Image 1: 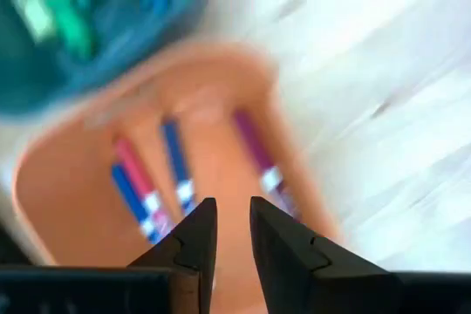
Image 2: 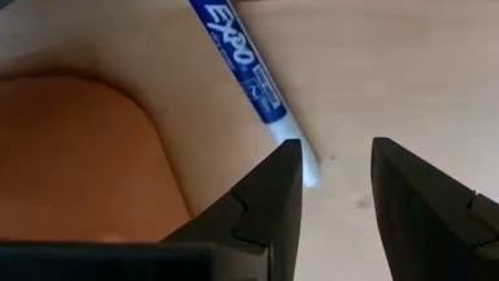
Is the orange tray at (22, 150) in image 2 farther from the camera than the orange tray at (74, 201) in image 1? nope
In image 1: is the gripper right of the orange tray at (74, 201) yep
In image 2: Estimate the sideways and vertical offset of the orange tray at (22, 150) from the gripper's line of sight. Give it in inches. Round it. left by 3 inches / up by 0 inches
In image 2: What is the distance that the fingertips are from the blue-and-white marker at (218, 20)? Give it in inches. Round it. 2 inches
